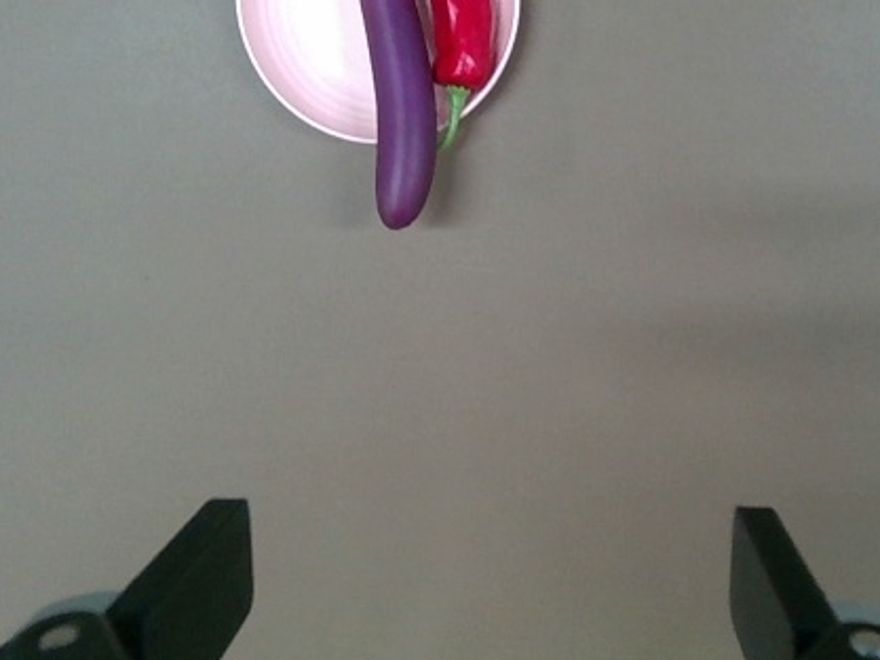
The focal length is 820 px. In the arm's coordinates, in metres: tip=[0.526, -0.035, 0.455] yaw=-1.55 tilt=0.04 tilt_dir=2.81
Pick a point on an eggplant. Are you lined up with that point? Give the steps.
Eggplant: pixel (399, 57)
Spot straight below the gripper: (540, 252)
Offset right in the image ≈ -0.089 m
Offset up in the image ≈ 0.139 m
Image right, in the arm's axes = (cos(yaw), sin(yaw)) = (cos(-1.55), sin(-1.55)) = (0.021, -1.000)
Image up, in the arm's axes = (-sin(yaw), cos(yaw)) = (1.000, 0.021)
Move = offset right · image right + offset up · image up = -0.089 · (0.021, -1.000) + 0.139 · (1.000, 0.021) = (0.137, 0.092) m
Target = tip + move = (0.526, -0.035) + (0.137, 0.092) = (0.663, 0.057) m
Length of the move = √(0.137² + 0.092²) = 0.165 m
Lined up (within 0.02 m)? 0.165 ≥ 0.02, so no
